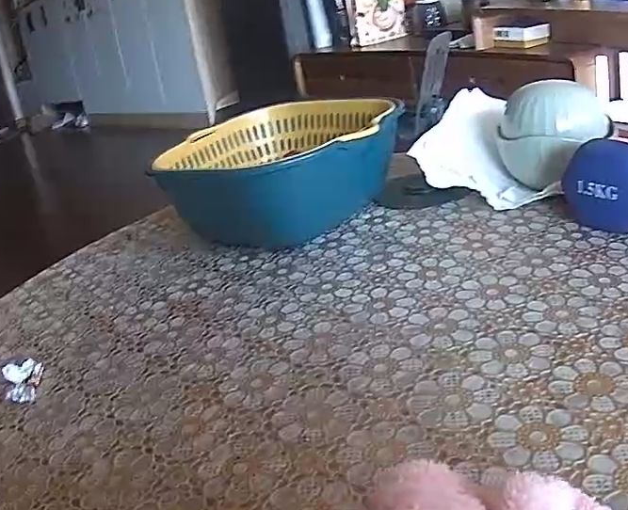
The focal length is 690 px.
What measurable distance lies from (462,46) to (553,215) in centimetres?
164.7

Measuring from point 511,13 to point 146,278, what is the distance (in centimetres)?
166.2

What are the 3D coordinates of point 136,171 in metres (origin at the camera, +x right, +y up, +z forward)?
(-0.762, 0.375, 2.948)

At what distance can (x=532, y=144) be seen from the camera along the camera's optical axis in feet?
1.625

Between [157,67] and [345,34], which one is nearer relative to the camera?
[345,34]

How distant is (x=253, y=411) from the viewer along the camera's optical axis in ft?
1.139

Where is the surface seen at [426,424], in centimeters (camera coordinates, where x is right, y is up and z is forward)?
(5.0, -7.6, 30.7)

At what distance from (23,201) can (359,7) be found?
178.8 cm

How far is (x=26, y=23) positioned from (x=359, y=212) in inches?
194.32

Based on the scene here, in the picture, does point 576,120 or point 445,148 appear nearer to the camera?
point 576,120

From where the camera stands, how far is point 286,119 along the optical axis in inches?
24.86

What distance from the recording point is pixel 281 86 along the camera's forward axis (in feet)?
9.031

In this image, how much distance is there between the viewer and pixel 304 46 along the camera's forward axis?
8.552 ft

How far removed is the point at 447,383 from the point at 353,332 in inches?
3.14

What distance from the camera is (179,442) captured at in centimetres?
33.8

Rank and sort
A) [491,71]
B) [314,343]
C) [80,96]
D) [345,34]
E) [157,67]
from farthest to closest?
[80,96]
[157,67]
[345,34]
[491,71]
[314,343]

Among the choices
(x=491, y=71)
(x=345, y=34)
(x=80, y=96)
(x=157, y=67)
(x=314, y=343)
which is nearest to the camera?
(x=314, y=343)

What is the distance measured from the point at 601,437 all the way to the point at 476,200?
289mm

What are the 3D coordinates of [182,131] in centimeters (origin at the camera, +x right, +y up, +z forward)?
(-65.8, 62.3, 341.0)

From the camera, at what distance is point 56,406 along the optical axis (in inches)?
15.73

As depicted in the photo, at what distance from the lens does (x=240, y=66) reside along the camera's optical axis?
2.952 meters

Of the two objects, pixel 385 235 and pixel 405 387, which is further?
pixel 385 235

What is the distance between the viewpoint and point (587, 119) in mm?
484
